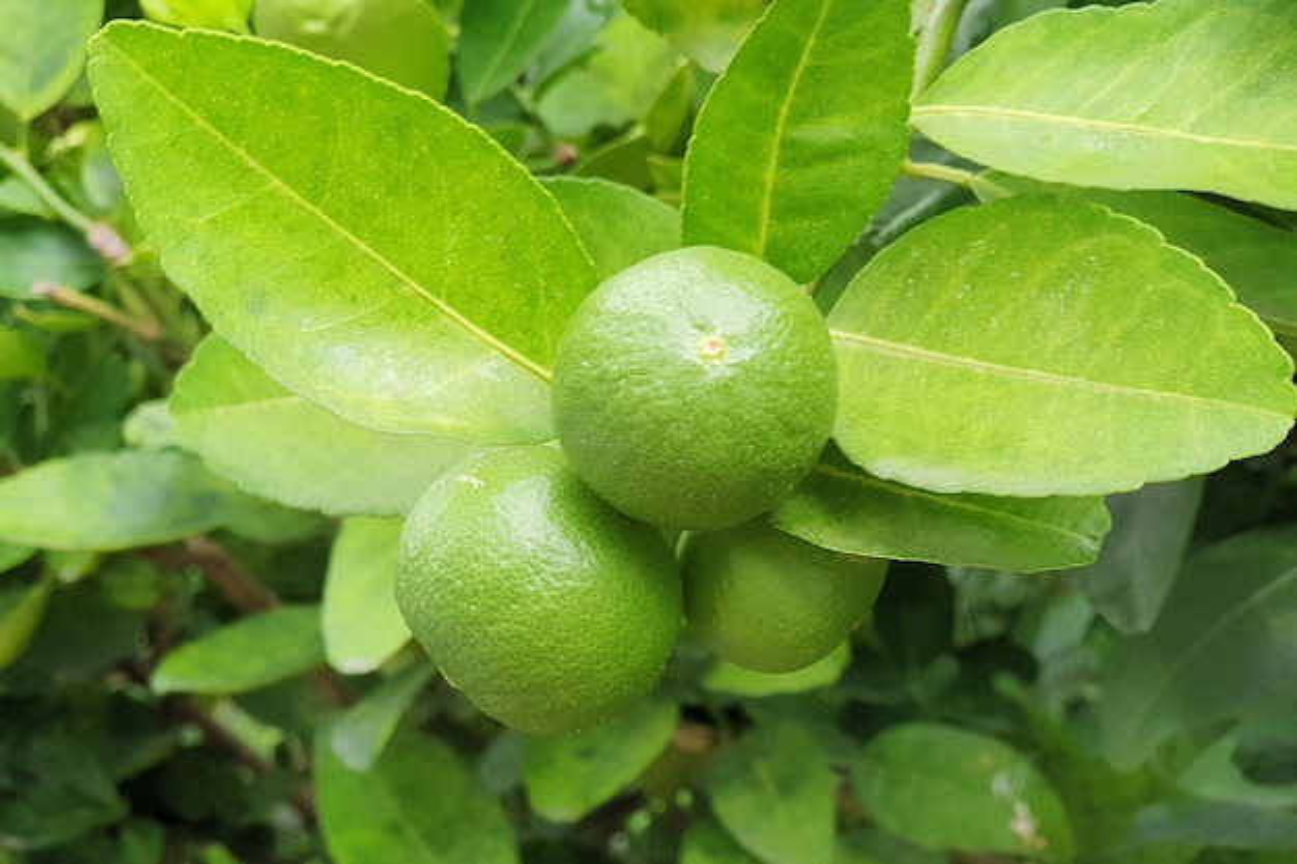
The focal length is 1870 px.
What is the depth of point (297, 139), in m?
0.291
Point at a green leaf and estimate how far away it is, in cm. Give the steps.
Position in the image: (344, 231)
Endpoints: (92, 48), (548, 376)
Size in pixels = √((548 - 92)² + (376 - 48)²) = 562 px
Real size ≈ 8.9 cm
Depth = focal length × real size / size in pixels = 1870 × 8.9 / 562 = 29.6 cm
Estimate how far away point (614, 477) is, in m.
0.286
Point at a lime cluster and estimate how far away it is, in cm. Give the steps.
Position in the image: (628, 487)
Endpoints: (475, 703), (811, 301)
Size in pixels = √((811 - 475)² + (703 - 301)²) = 524 px
Real size ≈ 8.1 cm
Depth = focal length × real size / size in pixels = 1870 × 8.1 / 524 = 28.9 cm
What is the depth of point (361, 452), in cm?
35.8
